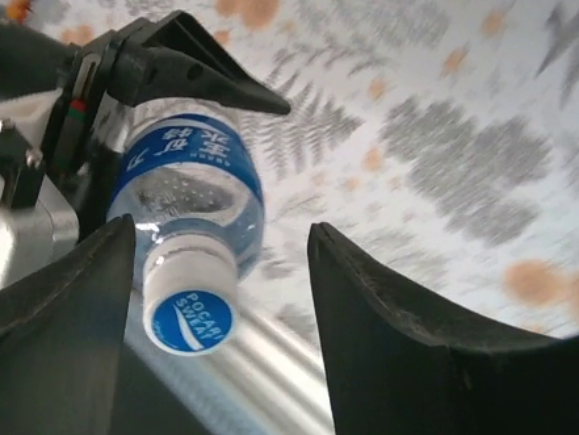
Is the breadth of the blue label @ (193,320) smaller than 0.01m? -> No.
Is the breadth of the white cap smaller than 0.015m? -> No.
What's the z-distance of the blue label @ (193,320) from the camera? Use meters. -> 0.156m.
